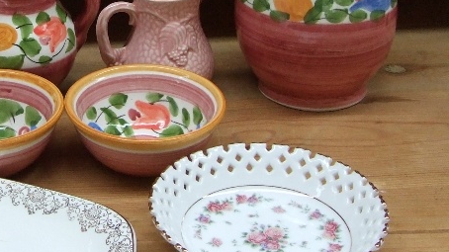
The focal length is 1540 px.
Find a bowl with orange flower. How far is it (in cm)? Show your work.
Position in the image: (143, 116)
Edges: (68, 118), (224, 112)
Size in pixels = √((224 - 68)² + (118 - 112)²) = 156 px
Physical size ≈ 12.4 cm
Depth = focal length · physical size / size in pixels = 1540 · 12.4 / 156 = 122.4 cm
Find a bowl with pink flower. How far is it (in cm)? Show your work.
Position in the image: (269, 215)
Edges: (150, 202), (386, 229)
Size in pixels = √((386 - 150)² + (229 - 202)²) = 238 px
Physical size ≈ 17.1 cm
Depth = focal length · physical size / size in pixels = 1540 · 17.1 / 238 = 110.6 cm
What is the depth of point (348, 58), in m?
1.199
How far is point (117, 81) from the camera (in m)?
1.236
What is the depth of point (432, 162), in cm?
116.3
